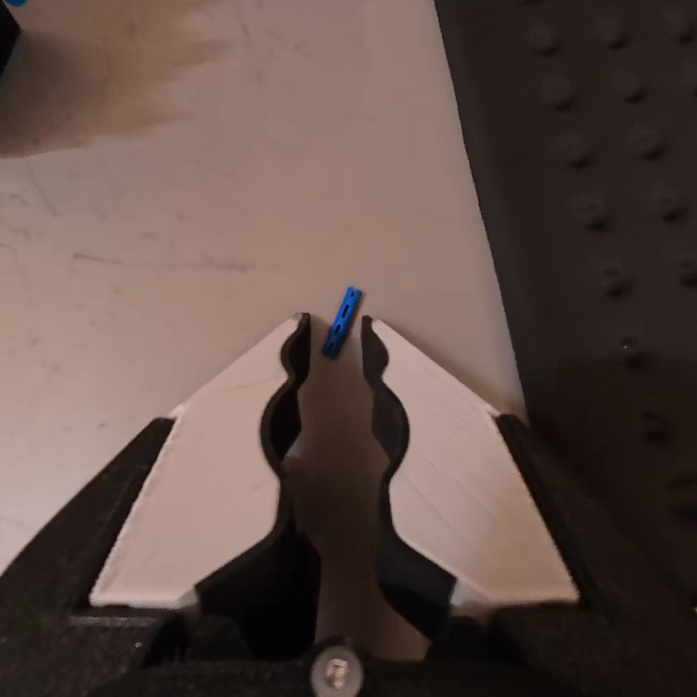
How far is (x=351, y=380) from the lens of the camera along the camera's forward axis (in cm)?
15.1

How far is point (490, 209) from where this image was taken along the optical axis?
162mm

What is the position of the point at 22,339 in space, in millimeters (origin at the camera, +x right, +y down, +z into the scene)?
(-103, -2, 150)

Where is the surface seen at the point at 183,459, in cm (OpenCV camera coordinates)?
(-2.9, 2.0, 8.3)

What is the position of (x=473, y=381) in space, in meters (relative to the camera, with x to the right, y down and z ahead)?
(0.040, 0.011, 0.153)

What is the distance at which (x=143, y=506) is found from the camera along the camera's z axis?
74mm

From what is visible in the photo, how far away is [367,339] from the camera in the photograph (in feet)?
0.45

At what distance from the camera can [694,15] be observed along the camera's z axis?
170 millimetres

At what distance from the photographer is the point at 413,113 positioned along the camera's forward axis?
0.18 m

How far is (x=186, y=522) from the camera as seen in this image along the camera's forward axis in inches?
2.82

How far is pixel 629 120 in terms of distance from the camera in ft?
0.52

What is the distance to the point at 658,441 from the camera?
0.13 meters
